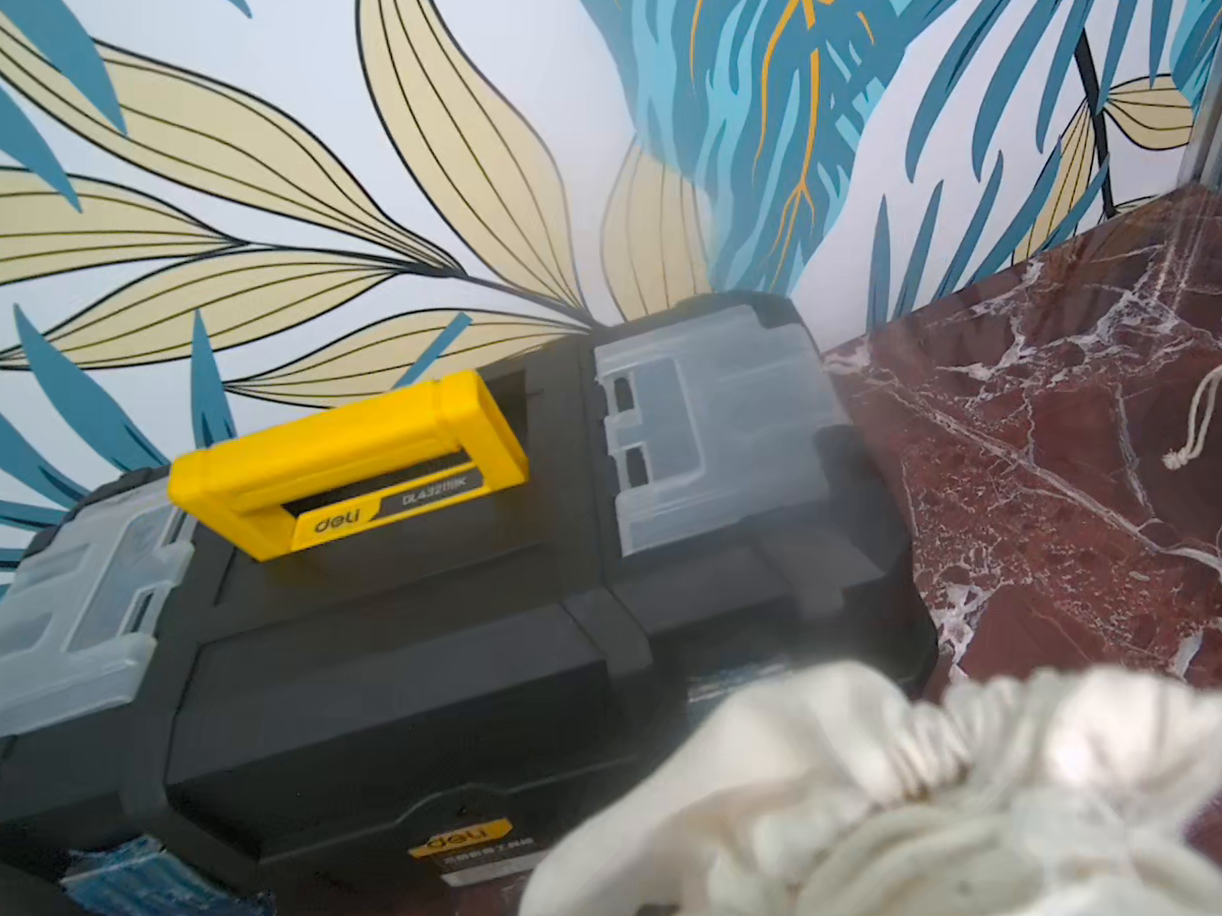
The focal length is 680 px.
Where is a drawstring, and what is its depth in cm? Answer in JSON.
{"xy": [1184, 455], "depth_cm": 44.4}
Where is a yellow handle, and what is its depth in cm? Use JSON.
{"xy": [372, 463], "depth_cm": 26.0}
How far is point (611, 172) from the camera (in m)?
0.458
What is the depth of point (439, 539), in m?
0.280
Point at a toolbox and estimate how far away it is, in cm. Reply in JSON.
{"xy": [297, 726], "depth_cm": 24.9}
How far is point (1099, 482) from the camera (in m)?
0.453
